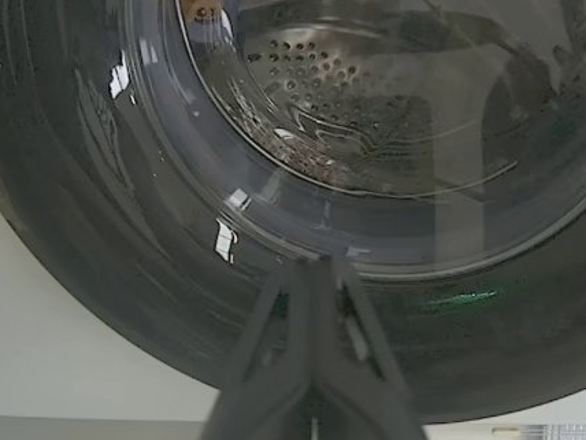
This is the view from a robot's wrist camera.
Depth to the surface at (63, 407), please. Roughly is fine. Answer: Looks like 53 cm.
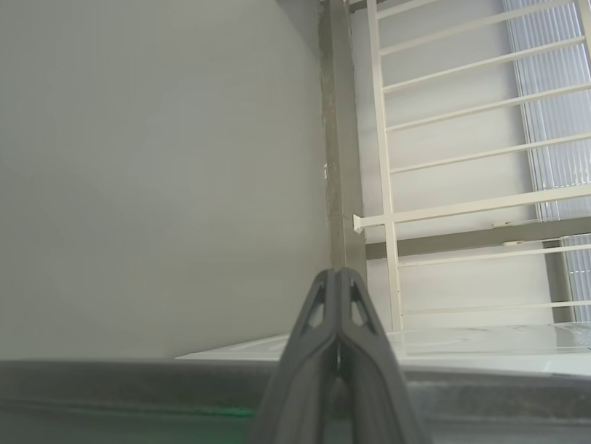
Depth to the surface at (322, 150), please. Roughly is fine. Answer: Looks like 131 cm.
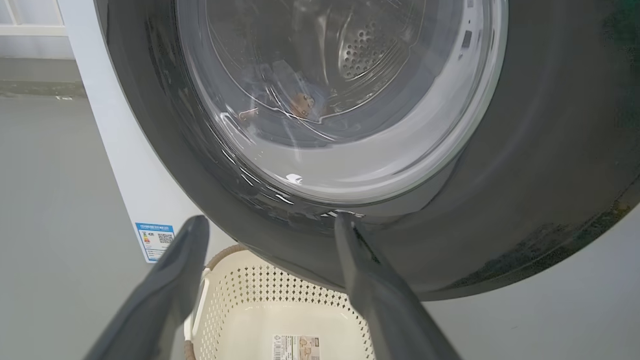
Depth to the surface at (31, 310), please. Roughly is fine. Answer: Looks like 49 cm.
